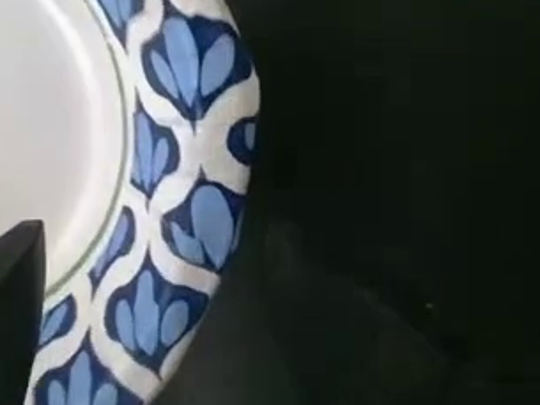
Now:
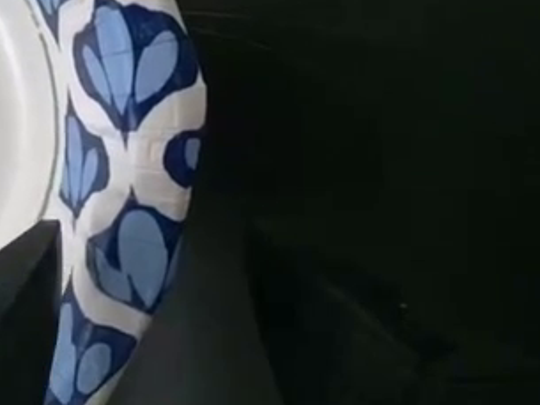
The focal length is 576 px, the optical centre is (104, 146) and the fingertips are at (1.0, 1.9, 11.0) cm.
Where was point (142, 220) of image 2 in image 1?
[211, 193]
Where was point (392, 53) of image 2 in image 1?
[425, 44]
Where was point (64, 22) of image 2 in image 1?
[132, 32]
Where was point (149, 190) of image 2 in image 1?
[216, 168]
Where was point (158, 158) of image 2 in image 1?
[222, 141]
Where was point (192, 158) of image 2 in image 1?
[250, 140]
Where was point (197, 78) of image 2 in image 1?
[251, 72]
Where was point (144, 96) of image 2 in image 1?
[208, 90]
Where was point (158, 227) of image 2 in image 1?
[224, 199]
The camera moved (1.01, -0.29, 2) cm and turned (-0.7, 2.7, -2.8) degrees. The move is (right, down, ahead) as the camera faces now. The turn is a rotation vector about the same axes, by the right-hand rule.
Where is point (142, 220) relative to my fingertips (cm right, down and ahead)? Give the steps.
In image 1: (211, 193)
Lens distortion: small
Without the rotation = (211, 193) rotated by (0.7, -2.7, 2.8) degrees = (181, 190)
Shift in x = 181 − 142 = 39 px
Pixels from centre = 181 − 104 = 77 px
Depth = (focal length × move right − pixels from centre × move ahead) ÷ shift = (576 × 1.01 − 77 × 2) ÷ 39 = (581.76 − 154) ÷ 39 = 427.76 ÷ 39 = 11.0 cm
Right of the camera = (x − centre x) × depth ÷ focal length = (142 − 104) × 11.0 ÷ 576 = 0.7 cm
Down from the camera = (y − centre y) × depth ÷ focal length = (220 − 146) × 11.0 ÷ 576 = 1.4 cm
Offset = (right, down, depth) − fingertips = (0.7, 1.4, 11.0) − (1.0, 1.9, 11.0) = (-0.3, -0.5, 0.0) cm
Between the fingers? yes
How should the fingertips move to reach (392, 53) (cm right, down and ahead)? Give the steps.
In image 1: (425, 44)
Lens distortion: small
Without the rotation = (425, 44) rotated by (0.7, -2.7, 2.8) degrees = (396, 54)
Shift in x = 396 − 392 = 4 px, too small to triangulate
Depth ≈ 12.7 cm
Right of the camera = (x − centre x) × depth ÷ focal length = (392 − 104) × 12.7 ÷ 576 = 6.3 cm
Down from the camera = (y − centre y) × depth ÷ focal length = (53 − 146) × 12.7 ÷ 576 = -2.1 cm
Offset = (right, down, depth) − fingertips = (6.3, -2.1, 12.7) − (1.0, 1.9, 11.0) = (5.3, -4.0, 1.7) cm
Between the fingers? no
